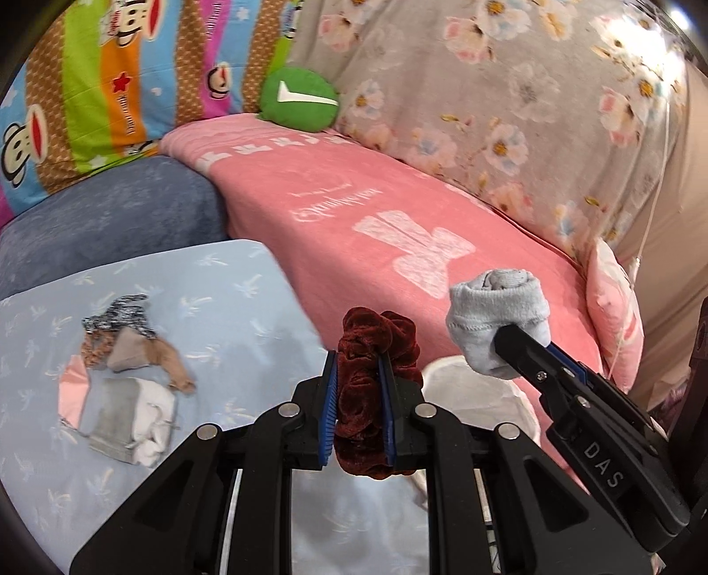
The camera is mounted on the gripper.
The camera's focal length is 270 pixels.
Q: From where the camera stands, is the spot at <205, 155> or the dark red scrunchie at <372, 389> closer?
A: the dark red scrunchie at <372, 389>
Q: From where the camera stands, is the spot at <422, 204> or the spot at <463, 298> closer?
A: the spot at <463, 298>
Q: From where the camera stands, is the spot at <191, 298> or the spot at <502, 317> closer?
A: the spot at <502, 317>
